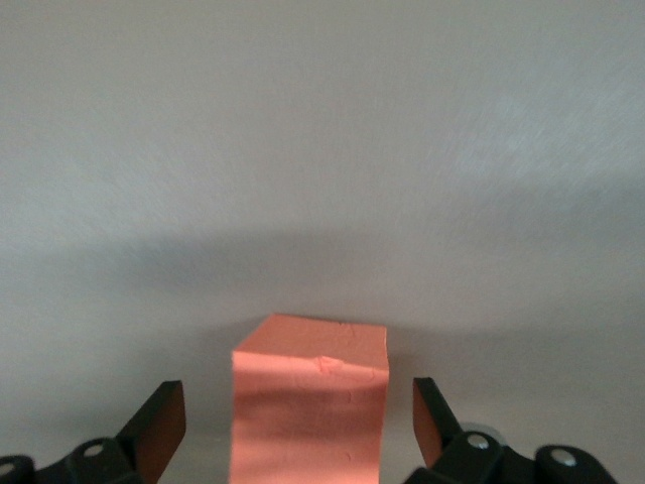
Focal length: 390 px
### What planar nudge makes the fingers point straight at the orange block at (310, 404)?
right 0.5 cm and down 0.1 cm

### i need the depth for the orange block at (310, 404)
approx. 15.0 cm

